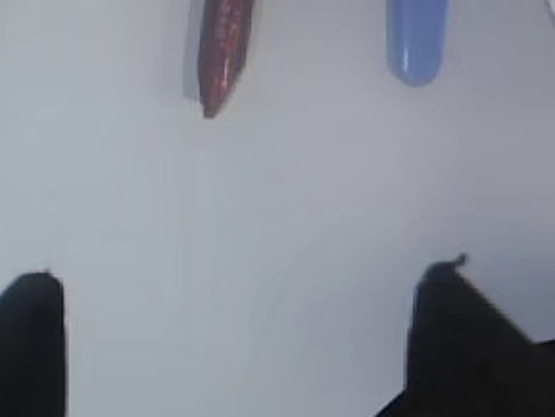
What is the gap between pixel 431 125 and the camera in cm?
29.7

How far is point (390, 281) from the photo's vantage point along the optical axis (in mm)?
311

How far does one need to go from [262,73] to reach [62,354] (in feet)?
0.564

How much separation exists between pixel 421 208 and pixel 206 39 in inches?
3.58

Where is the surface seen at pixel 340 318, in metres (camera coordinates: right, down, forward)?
(0.020, 0.035, 0.312)

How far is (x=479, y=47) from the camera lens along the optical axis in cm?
29.2

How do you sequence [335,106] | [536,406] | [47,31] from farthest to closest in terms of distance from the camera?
[335,106], [47,31], [536,406]

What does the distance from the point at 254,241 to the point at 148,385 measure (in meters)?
0.057

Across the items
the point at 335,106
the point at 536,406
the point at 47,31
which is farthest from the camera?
the point at 335,106

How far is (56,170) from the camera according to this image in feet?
0.905

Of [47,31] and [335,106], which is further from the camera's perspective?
[335,106]

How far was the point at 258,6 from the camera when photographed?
10.73 inches

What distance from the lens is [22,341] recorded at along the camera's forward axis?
0.100 meters

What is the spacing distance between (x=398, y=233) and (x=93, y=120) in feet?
0.340

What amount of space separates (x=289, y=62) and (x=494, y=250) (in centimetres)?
9.4

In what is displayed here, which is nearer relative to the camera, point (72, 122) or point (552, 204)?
point (72, 122)

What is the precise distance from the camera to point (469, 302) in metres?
0.111

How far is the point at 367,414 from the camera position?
1.060 ft

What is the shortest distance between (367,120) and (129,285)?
8.9 centimetres

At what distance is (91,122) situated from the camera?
27.3cm

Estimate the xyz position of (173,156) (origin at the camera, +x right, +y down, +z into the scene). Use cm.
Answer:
(-3.1, -1.5, 28.2)

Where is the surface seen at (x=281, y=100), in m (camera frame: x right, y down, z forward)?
(0.001, -0.032, 0.284)
